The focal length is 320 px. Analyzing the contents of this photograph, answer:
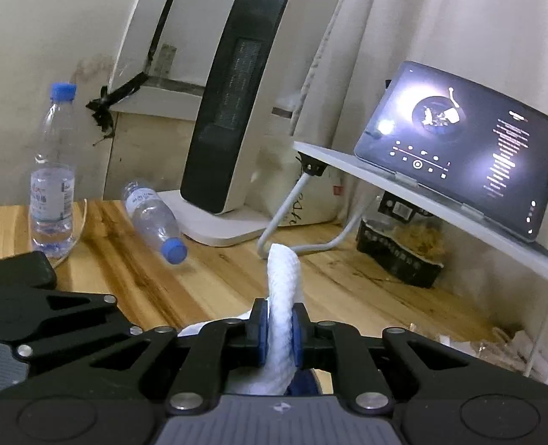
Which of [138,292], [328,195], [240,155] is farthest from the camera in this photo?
[328,195]

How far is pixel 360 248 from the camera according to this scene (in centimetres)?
70.6

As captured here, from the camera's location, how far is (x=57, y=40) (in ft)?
1.313

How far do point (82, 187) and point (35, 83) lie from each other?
240 millimetres

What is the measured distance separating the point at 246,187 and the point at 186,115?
218 mm

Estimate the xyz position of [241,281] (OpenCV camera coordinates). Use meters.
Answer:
(-0.047, 0.083, 0.442)

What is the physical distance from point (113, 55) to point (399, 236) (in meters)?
0.687

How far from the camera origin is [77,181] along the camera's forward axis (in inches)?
21.57

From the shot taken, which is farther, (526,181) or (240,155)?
(240,155)

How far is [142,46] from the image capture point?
513 millimetres

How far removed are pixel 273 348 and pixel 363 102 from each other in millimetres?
742

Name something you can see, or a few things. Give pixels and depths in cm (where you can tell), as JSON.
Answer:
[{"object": "white cloth", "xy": [284, 288]}, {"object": "dark bag", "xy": [401, 254], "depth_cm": 61.9}, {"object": "tower heater", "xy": [234, 97], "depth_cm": 51.1}, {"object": "blue can", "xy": [303, 385]}, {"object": "wooden table", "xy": [200, 283], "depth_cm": 40.4}]

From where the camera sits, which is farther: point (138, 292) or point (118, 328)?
point (138, 292)

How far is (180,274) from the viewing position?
41.2cm

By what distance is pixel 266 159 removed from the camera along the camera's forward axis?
64.4cm

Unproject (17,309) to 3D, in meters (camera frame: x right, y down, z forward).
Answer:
(-0.133, 0.043, 0.118)

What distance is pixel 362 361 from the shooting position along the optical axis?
69 mm

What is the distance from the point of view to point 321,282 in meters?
0.508
